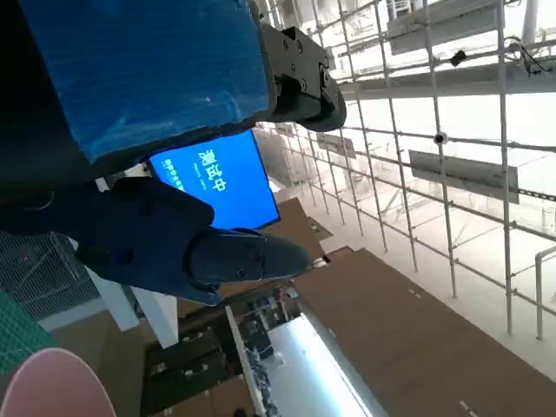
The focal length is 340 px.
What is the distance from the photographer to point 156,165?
106.1 centimetres

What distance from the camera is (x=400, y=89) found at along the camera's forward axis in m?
3.491

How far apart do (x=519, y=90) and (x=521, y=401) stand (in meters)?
2.066

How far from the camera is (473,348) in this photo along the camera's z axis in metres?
2.551

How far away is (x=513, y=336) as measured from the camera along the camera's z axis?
2.851m

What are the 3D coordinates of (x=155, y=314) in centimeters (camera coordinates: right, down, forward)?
(-36.8, 31.4, 103.2)

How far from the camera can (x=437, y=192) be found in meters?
3.716

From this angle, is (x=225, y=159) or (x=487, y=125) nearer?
(x=225, y=159)

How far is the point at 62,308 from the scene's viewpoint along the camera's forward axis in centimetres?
109.6

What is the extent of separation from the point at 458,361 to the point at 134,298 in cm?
242.1

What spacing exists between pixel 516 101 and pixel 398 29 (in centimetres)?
128.4

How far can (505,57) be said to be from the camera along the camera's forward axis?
2337mm

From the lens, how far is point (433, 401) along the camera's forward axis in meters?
2.247

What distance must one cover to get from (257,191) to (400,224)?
357.8cm

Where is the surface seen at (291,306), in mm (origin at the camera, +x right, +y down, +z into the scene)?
(144, 945, 3371)

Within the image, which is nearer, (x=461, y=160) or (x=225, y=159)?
(x=225, y=159)

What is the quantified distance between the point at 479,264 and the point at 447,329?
102.0cm

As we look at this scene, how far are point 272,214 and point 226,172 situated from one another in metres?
0.230

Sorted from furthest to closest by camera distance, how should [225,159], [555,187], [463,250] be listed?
[463,250]
[555,187]
[225,159]

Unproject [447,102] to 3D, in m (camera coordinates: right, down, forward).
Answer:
(1.566, -0.996, 3.097)

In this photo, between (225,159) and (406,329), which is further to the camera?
(406,329)

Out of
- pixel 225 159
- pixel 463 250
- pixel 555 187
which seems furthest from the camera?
pixel 463 250

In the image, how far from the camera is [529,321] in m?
2.890
